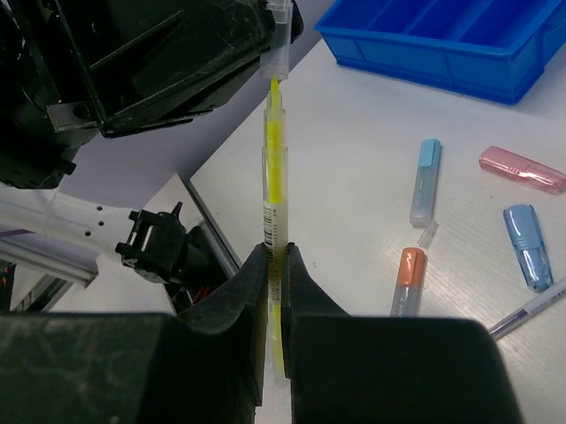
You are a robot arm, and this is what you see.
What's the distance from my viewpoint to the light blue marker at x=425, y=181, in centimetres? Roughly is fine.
It's about 42 cm away.

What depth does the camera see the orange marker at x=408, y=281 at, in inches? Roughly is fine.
Somewhere near 14 in.

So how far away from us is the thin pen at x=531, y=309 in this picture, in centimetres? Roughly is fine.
30 cm or so.

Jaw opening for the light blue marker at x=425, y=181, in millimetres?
I'd put it at 25 mm.

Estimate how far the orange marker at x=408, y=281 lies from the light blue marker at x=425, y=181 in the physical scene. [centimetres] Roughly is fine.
That's roughly 13 cm.

